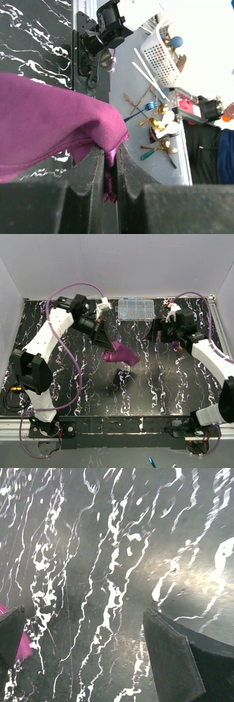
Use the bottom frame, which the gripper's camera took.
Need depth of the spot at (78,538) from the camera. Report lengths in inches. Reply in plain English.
The spot at (78,538) sits about 12.1 inches away.
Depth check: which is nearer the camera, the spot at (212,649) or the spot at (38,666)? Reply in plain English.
The spot at (212,649), by the look of it.
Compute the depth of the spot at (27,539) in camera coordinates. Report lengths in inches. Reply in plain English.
Around 13.0 inches.
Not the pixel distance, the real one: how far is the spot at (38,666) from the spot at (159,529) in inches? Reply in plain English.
That's roughly 10.7 inches.
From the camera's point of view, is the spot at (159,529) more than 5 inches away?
yes
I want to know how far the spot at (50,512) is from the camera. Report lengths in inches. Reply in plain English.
The depth is 12.6 inches.
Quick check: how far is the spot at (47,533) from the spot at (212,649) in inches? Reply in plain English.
The distance is about 11.9 inches.
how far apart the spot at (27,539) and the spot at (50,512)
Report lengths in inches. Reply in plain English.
~2.3 inches
